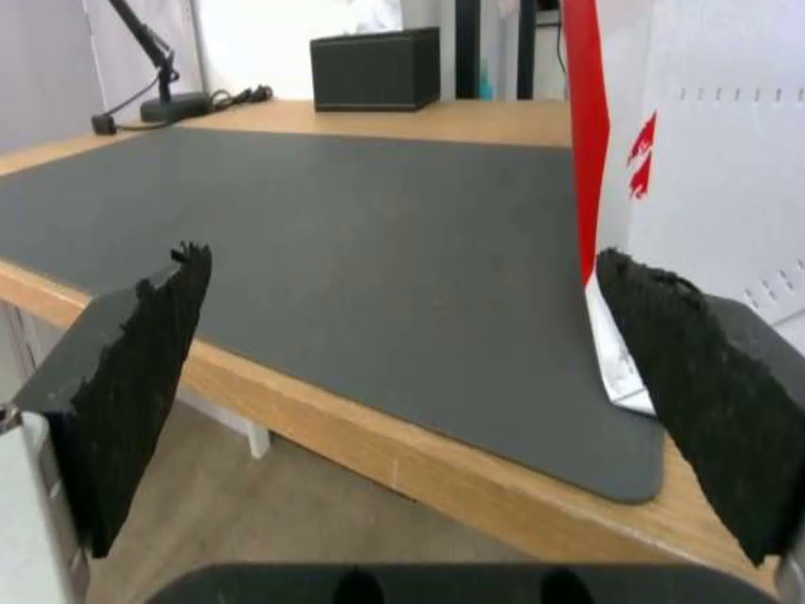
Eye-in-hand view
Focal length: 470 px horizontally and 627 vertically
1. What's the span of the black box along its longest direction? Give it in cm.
It comes to about 22.5 cm.
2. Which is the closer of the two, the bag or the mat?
Going with the bag.
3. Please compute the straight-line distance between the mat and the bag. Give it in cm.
27.3 cm or so.
